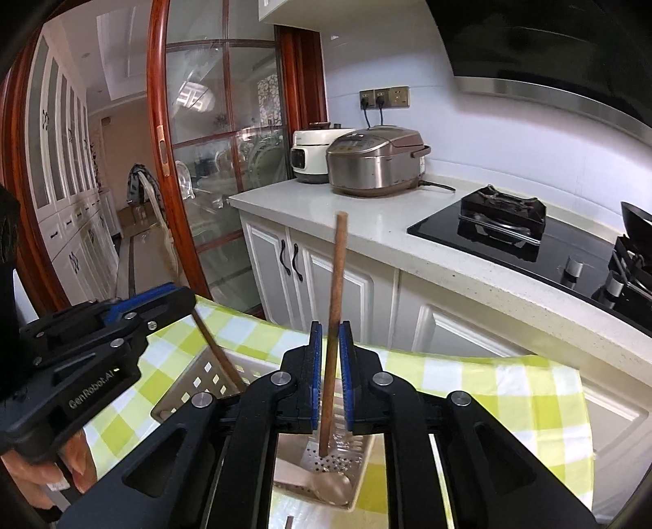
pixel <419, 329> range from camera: 50 centimeters
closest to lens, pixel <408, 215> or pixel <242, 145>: pixel <408, 215>
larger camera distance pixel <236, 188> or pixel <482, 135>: pixel <236, 188>
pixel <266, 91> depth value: 102 centimeters
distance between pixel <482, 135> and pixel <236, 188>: 109 centimeters
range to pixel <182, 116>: 80 centimeters
